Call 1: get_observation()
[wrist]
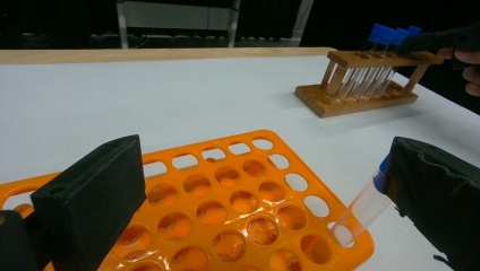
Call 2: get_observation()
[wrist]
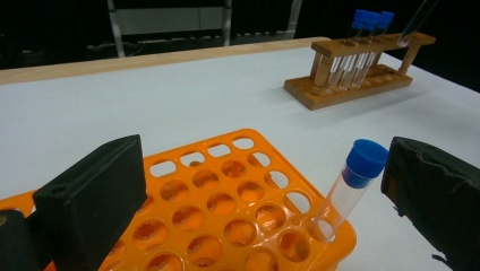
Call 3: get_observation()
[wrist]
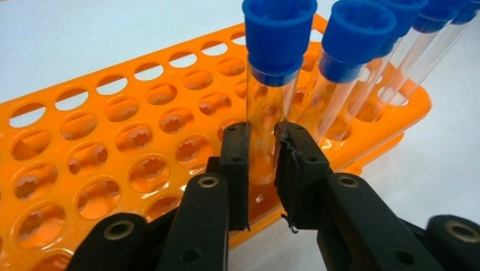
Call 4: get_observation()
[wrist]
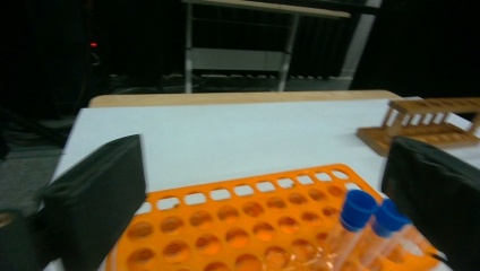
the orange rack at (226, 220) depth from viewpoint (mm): 200
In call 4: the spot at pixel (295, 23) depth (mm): 1790
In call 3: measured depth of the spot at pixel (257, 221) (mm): 93
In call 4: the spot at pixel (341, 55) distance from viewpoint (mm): 2605
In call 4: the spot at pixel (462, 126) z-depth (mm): 529
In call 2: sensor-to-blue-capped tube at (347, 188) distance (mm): 120
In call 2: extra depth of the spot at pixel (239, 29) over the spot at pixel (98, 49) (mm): 506
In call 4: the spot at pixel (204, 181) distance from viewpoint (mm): 301
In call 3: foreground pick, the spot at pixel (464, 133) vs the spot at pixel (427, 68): spot at pixel (427, 68)
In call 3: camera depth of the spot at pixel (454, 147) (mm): 175
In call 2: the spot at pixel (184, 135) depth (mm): 280
